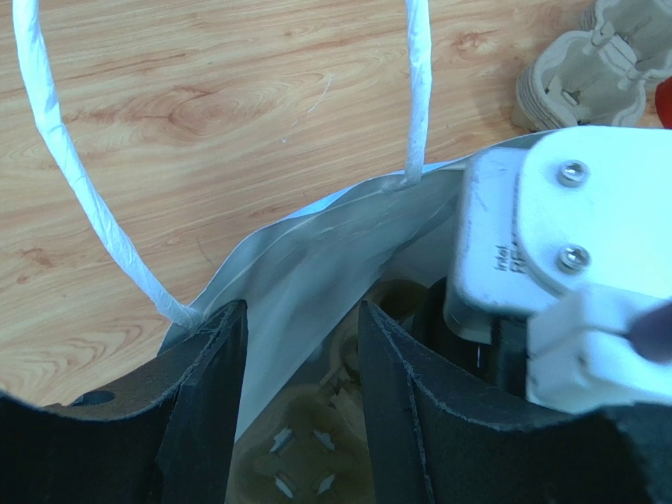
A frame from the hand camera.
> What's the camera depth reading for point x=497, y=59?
Roughly 495 millimetres.
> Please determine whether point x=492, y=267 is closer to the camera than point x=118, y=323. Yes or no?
Yes.
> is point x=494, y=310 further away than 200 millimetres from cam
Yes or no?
No.
